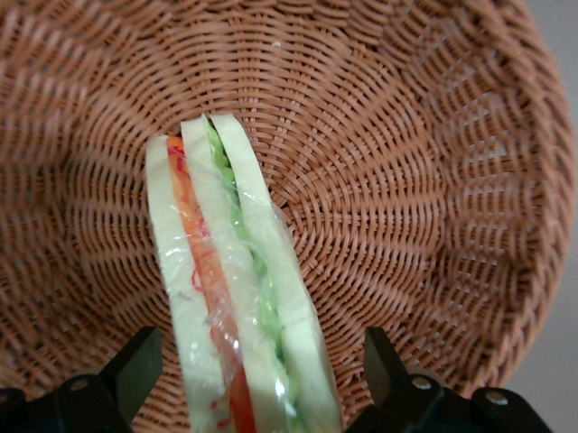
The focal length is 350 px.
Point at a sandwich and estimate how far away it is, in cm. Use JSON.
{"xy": [257, 374], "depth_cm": 11.9}
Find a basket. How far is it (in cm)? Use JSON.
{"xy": [406, 122], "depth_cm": 18.6}
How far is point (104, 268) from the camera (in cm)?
20.6
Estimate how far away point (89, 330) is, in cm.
20.5
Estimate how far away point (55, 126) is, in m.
0.182
